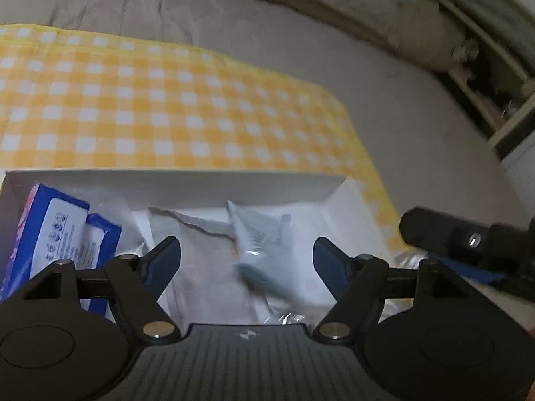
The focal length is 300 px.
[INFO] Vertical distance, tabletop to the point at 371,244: 1.4 inches
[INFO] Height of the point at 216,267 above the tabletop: 1.0 inches
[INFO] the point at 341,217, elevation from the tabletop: 0.7 inches
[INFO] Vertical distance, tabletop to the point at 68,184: 1.6 inches
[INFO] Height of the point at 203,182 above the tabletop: 1.5 inches
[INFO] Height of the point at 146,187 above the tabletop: 1.4 inches
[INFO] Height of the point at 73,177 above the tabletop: 1.8 inches
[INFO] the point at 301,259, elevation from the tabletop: 0.0 inches
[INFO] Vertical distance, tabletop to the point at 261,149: 0.0 inches
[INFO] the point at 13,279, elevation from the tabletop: 2.5 inches
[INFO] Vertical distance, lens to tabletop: 8.9 inches
